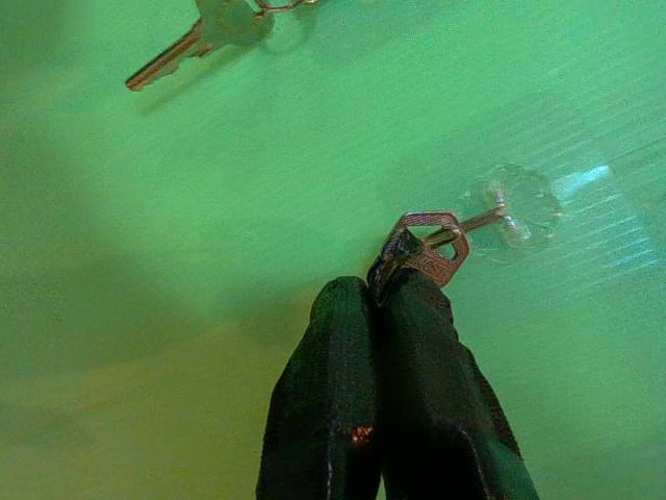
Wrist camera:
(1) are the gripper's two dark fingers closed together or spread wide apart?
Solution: they're closed together at the tips.
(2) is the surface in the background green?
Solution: yes, the background surface is green.
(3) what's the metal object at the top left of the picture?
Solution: a key
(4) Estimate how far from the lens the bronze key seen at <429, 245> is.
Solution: 11.2 centimetres
